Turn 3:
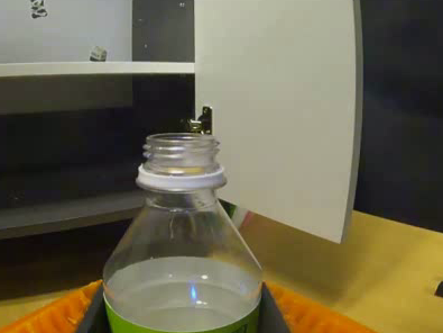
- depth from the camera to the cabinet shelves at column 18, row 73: 32cm.
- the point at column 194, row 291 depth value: 11cm.
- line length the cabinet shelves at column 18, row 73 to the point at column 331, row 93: 32cm.
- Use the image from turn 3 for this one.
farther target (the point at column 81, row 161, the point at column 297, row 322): The point at column 81, row 161.
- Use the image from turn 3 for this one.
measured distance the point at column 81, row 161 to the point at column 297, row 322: 63cm.
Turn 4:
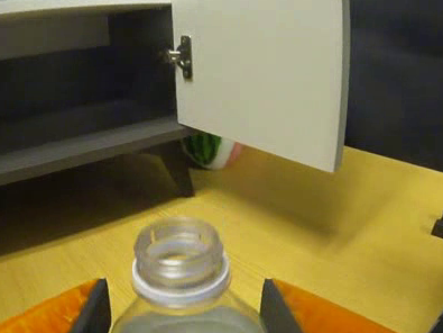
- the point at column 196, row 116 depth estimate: 47cm.
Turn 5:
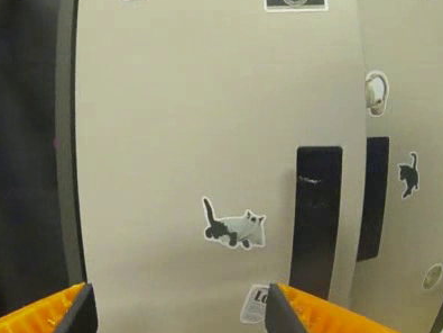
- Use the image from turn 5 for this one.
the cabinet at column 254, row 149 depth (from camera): 28cm.
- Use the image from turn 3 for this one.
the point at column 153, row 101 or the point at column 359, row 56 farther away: The point at column 153, row 101.
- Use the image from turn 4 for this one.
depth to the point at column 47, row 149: 44cm.
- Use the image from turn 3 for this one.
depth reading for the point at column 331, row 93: 31cm.
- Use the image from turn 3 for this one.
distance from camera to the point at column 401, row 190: 78cm.
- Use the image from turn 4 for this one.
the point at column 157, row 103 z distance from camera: 57cm.
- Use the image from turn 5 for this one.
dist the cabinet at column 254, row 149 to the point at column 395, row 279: 28cm.
